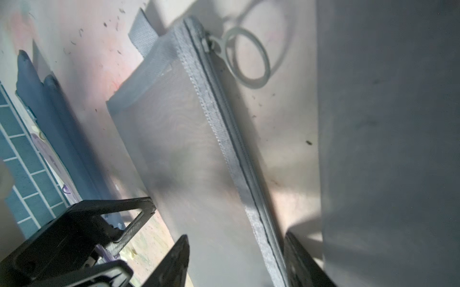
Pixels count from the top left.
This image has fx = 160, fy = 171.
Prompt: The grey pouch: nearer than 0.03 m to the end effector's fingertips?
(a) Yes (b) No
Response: (b)

